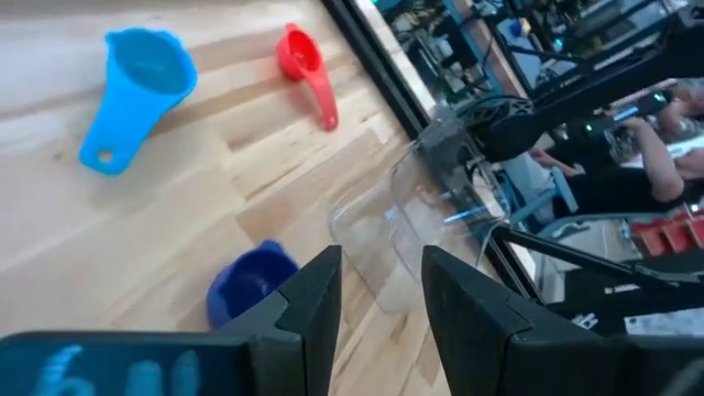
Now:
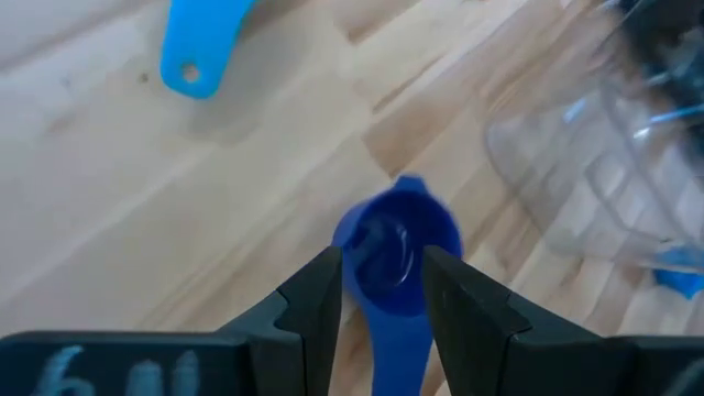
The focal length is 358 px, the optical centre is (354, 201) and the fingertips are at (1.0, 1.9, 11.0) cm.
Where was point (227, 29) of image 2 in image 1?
[140, 128]
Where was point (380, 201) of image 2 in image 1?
[248, 258]
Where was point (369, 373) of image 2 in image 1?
out of view
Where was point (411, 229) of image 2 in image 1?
[271, 282]
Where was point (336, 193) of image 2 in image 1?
[212, 256]
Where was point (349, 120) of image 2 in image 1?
[226, 203]
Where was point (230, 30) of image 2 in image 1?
[143, 130]
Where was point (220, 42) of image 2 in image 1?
[133, 137]
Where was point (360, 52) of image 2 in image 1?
[237, 157]
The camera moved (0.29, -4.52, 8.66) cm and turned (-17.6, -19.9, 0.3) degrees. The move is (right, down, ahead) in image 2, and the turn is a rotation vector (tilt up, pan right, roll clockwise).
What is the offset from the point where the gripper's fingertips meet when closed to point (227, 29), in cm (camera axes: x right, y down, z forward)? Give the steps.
Match in image 1: (140, 128)
Lens distortion: small
Without the rotation = (140, 128) rotated by (17.6, 19.9, -0.3) degrees = (271, 21)
Disparity in x = 271 - 227 = 44 px
Pixels from centre = 271 - 354 = -83 px
Depth = (focal length * move right - pixels from centre * move ahead) / disparity = (358 * 0.29 - (-83) * 8.66) / 44 = (103.82 - (-718.78)) / 44 = 822.6 / 44 = 18.7 cm
Right of the camera = (x - centre x) * depth / focal length = (227 - 354) * 18.7 / 358 = -6.6 cm
Down from the camera = (y - centre y) * depth / focal length = (29 - 201) * 18.7 / 358 = -9.0 cm
From the fingertips = (right, down, depth) - fingertips = (-6.6, -9.0, 18.7) - (1.0, 1.9, 11.0) = (-7.6, -10.9, 7.7) cm
Would closing now pinch that exact spot? no
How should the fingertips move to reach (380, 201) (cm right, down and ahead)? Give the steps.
Match in image 1: (248, 258)
Lens distortion: small
Without the rotation = (248, 258) rotated by (17.6, 19.9, -0.3) degrees = (376, 146)
Disparity in y = 146 - 201 = -55 px
Pixels from centre = 146 - 201 = -55 px
Depth = (focal length * move down - pixels from centre * move ahead) / disparity = (358 * (-4.52) - (-55) * 8.66) / (-55) = (-1618.16 - (-476.3)) / (-55) = -1141.86 / (-55) = 20.8 cm
Right of the camera = (x - centre x) * depth / focal length = (380 - 354) * 20.8 / 358 = 1.5 cm
Down from the camera = (y - centre y) * depth / focal length = (201 - 201) * 20.8 / 358 = 0.0 cm
From the fingertips = (right, down, depth) - fingertips = (1.5, 0.0, 20.8) - (1.0, 1.9, 11.0) = (0.5, -1.9, 9.8) cm
Would closing now pinch that exact spot? no
